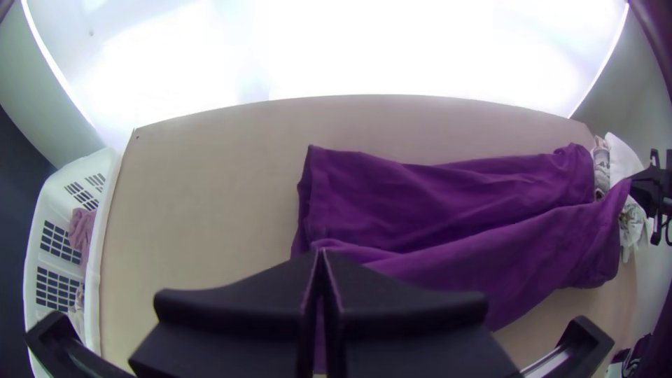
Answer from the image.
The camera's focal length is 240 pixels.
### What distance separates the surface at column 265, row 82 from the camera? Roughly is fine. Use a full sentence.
The surface at column 265, row 82 has a depth from the camera of 0.56 m.

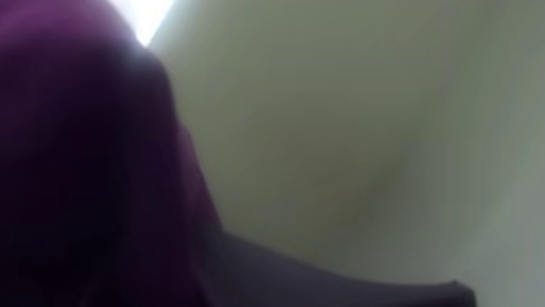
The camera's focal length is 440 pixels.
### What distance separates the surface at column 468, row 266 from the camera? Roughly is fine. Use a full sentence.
The surface at column 468, row 266 has a depth from the camera of 1.14 m.

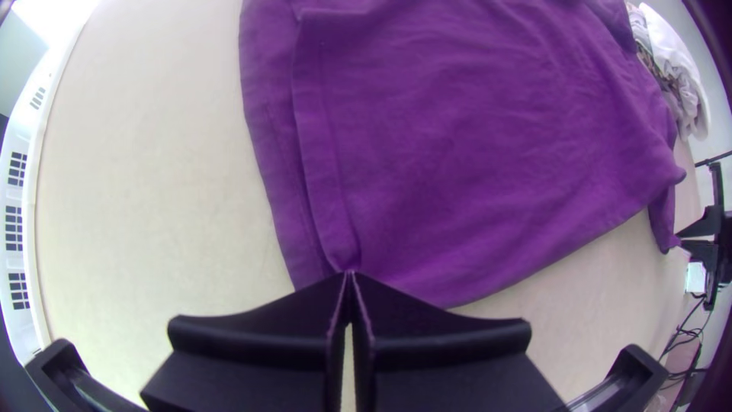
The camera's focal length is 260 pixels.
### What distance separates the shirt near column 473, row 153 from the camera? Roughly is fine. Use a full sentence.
The shirt near column 473, row 153 has a depth from the camera of 0.13 m.

